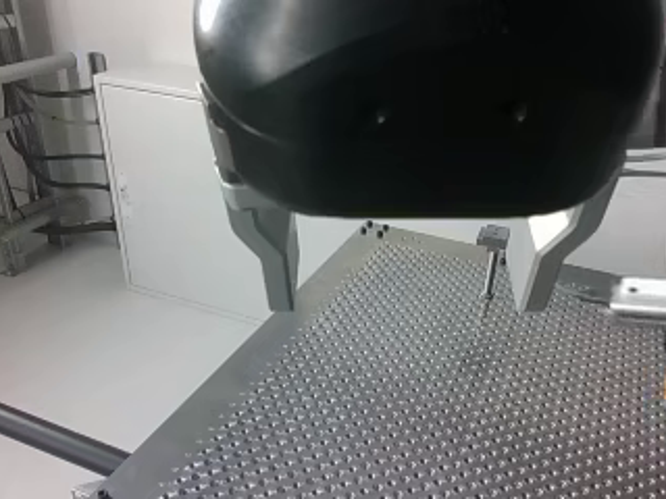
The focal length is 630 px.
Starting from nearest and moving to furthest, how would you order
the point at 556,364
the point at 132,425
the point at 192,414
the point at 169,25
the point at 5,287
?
the point at 192,414, the point at 556,364, the point at 132,425, the point at 169,25, the point at 5,287

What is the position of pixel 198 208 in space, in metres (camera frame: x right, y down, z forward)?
(-0.428, -0.129, 2.047)

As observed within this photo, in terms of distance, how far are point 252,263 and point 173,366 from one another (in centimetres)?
40.4

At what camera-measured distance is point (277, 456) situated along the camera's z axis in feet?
2.034

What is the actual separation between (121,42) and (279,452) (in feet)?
5.877

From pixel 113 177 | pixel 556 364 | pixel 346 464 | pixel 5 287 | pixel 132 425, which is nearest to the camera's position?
pixel 346 464

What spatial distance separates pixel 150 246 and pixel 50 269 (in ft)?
1.628

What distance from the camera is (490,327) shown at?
0.836 meters

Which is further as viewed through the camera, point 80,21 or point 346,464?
point 80,21

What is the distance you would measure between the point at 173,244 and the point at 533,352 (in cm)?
158.3

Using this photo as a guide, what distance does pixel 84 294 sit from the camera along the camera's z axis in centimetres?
228.8

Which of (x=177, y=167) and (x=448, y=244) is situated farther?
(x=177, y=167)

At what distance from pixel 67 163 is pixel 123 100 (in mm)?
564

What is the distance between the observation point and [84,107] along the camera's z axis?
7.301 ft

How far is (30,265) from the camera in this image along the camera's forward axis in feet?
8.048

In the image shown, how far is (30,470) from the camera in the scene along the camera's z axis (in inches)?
63.04

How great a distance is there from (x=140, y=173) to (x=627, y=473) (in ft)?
5.860

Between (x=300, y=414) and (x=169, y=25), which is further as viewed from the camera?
(x=169, y=25)

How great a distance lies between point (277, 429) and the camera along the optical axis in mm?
653

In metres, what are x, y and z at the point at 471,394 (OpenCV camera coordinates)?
(0.158, 0.165, 0.713)

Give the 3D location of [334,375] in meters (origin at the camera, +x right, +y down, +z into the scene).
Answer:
(0.001, 0.147, 0.735)

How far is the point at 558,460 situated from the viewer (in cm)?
62.6

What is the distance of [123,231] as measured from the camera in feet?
7.280
